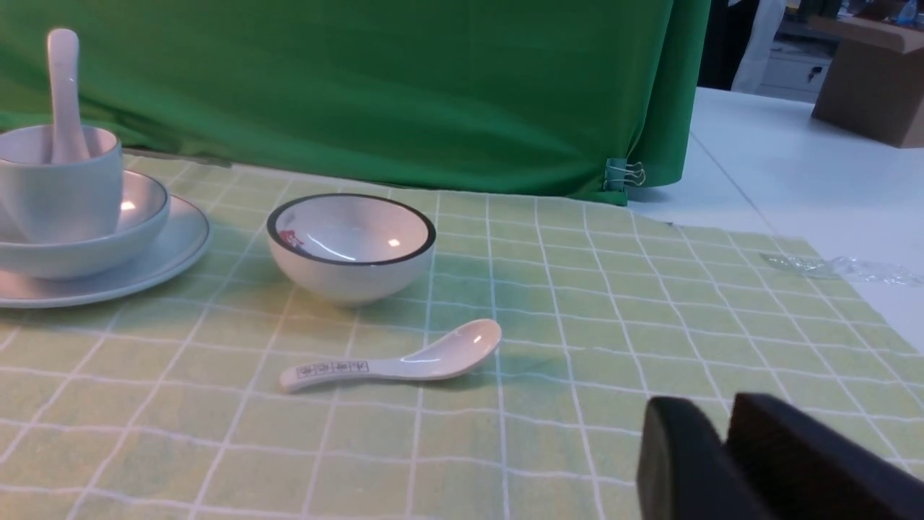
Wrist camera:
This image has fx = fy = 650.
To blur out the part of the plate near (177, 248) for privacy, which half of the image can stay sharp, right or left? right
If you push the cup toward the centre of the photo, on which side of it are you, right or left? left
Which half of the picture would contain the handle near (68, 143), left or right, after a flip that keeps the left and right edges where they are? left
